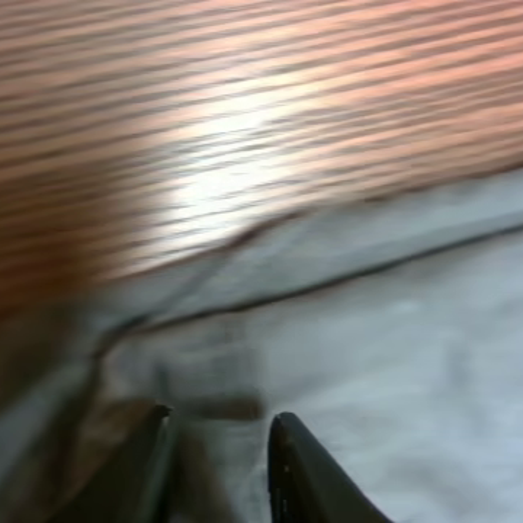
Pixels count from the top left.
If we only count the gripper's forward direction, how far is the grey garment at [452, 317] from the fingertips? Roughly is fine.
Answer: The grey garment at [452, 317] is 4cm ahead.
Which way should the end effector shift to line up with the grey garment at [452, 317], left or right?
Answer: Pretty sure it's right.
